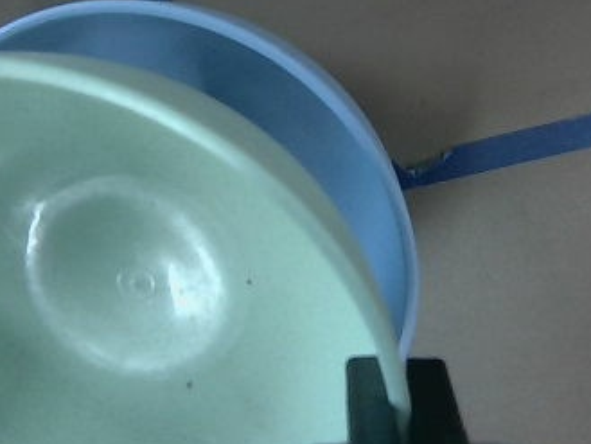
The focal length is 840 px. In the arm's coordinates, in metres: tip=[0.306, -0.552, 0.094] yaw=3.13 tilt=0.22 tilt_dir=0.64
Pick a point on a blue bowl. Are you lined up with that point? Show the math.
Blue bowl: at (277, 85)
Spot straight below the gripper: (430, 222)
Gap right in the image ≈ -0.040 m
Gap up in the image ≈ 0.048 m
Image right, in the arm's axes = (cos(yaw), sin(yaw)) = (cos(3.13), sin(3.13)) = (-1.000, 0.012)
Image up, in the arm's axes = (-sin(yaw), cos(yaw)) = (-0.012, -1.000)
Move = gap right * image right + gap up * image up = -0.040 * (-1.000, 0.012) + 0.048 * (-0.012, -1.000) = (0.039, -0.048) m
New position = tip + move = (0.306, -0.552) + (0.039, -0.048) = (0.345, -0.600) m
Distance to move = sqrt(0.039^2 + (-0.048)^2) = 0.062 m
Lined up (within 0.02 m)? 0.062 >= 0.02, so no
